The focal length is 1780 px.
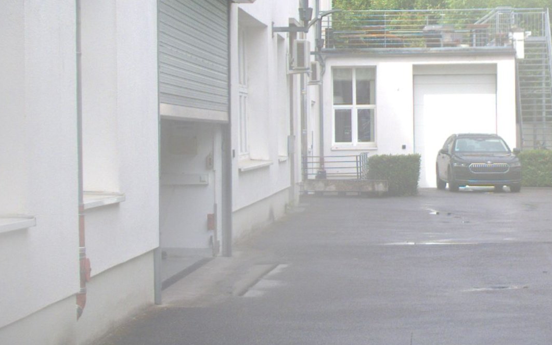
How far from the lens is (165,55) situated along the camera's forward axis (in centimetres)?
1581

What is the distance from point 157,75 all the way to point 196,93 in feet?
8.93

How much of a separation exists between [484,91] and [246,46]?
2999 cm

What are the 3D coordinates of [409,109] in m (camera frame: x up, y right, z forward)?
(1.81, 3.87, 51.56)

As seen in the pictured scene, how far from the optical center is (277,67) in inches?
1109

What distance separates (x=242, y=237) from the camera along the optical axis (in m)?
22.6

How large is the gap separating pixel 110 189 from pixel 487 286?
5.83 metres

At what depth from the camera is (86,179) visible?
11.5 meters

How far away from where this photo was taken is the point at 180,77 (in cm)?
1675

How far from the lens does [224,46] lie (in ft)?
67.0

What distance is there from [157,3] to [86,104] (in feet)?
13.0

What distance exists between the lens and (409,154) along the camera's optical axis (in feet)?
169

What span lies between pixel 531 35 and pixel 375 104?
4949 millimetres

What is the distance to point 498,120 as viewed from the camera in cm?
5206

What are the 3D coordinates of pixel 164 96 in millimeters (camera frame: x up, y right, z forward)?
(666, -984, 15770)

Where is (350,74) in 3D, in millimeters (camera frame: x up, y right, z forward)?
(2866, 2179, 52249)

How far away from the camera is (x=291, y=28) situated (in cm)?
2988

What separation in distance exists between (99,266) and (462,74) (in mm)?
40788
